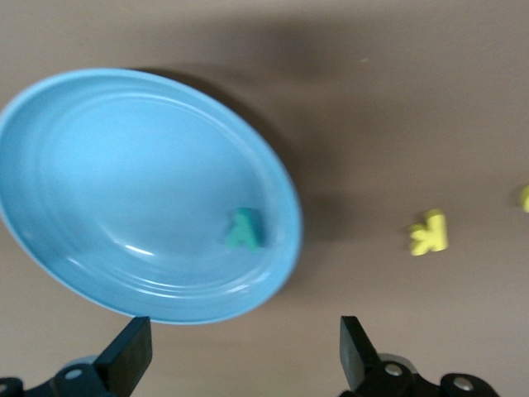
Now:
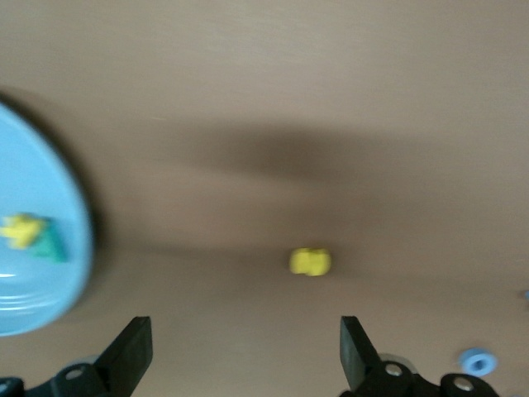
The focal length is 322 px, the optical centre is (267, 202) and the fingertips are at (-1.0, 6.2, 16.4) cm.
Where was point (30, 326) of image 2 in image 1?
[251, 306]
